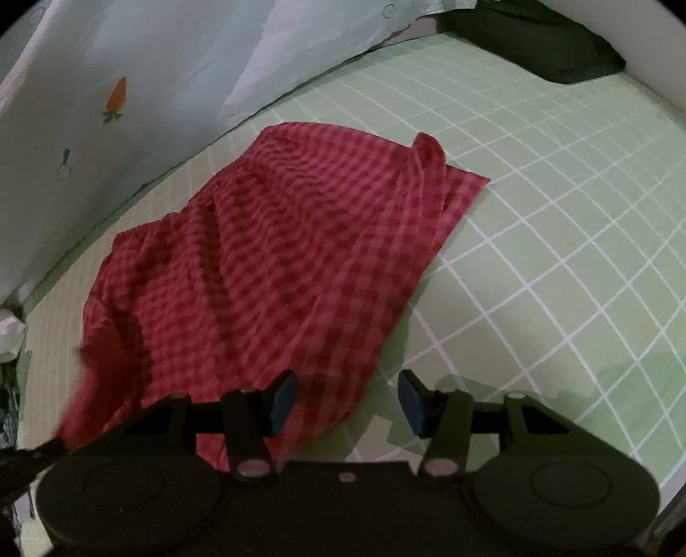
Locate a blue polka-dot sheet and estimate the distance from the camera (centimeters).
I'd need a view that shows the blue polka-dot sheet, and this one doesn't.
Say whether the green grid sheet at [557, 223] sits closer to the lens than pixel [393, 435] does.
no
Locate the red checked garment with one point.
[274, 253]
